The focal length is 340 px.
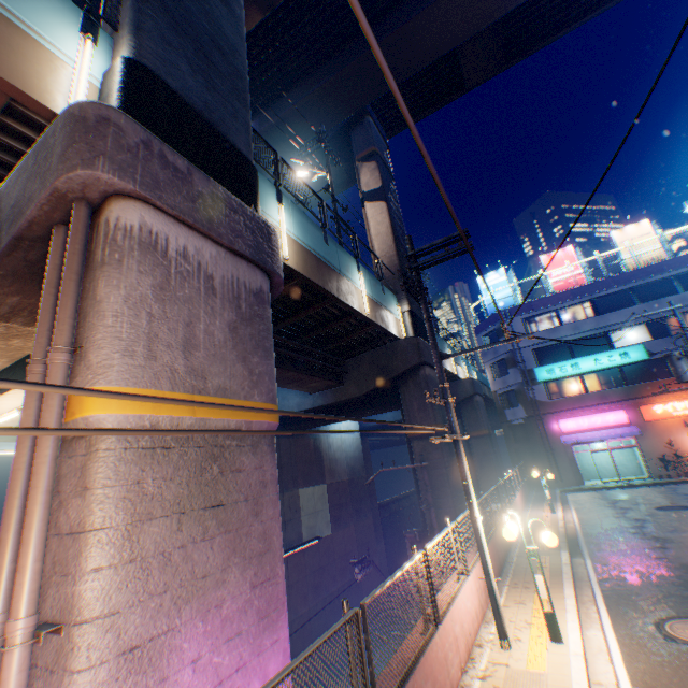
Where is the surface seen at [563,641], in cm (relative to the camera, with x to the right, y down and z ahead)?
(439, 593, 687)

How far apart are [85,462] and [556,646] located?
8888mm

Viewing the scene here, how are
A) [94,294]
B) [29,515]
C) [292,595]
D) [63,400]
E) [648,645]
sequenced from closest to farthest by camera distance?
[29,515] < [63,400] < [94,294] < [648,645] < [292,595]

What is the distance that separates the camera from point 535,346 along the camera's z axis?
30.5 m

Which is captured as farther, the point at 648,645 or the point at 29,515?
the point at 648,645

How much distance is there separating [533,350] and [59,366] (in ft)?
112

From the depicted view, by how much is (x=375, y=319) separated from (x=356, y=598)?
1931cm

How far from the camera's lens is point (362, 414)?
61.6 feet

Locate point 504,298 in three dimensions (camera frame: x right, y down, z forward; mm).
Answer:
(15417, -4383, 33000)

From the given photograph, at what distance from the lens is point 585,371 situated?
28.2 metres

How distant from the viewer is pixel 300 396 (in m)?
19.0

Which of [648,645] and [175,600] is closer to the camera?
[175,600]

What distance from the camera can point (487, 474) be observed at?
2625cm

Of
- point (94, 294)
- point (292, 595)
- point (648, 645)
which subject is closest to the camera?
point (94, 294)

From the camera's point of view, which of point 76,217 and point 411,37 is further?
point 411,37

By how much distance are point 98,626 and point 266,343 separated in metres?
4.37

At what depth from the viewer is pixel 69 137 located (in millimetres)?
4727

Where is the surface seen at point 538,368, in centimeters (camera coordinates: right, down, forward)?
(1692, 211, 3000)

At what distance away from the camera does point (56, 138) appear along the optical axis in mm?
4902

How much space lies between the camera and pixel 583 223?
246 feet

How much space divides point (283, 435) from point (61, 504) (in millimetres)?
17292

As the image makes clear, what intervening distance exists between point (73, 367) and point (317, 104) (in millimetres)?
21969

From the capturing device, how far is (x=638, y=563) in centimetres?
1070
